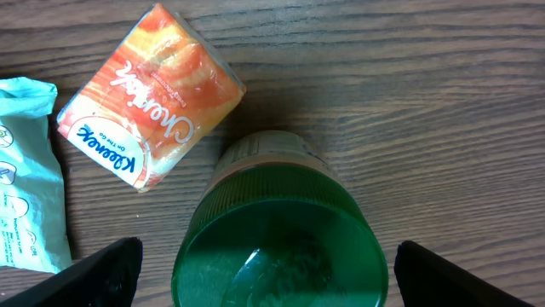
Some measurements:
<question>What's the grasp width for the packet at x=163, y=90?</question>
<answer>5.0cm.</answer>
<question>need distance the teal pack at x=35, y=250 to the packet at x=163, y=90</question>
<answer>11.5cm.</answer>
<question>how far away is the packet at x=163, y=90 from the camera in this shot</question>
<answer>12.1cm.</answer>
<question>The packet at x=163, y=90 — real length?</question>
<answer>7.5cm.</answer>
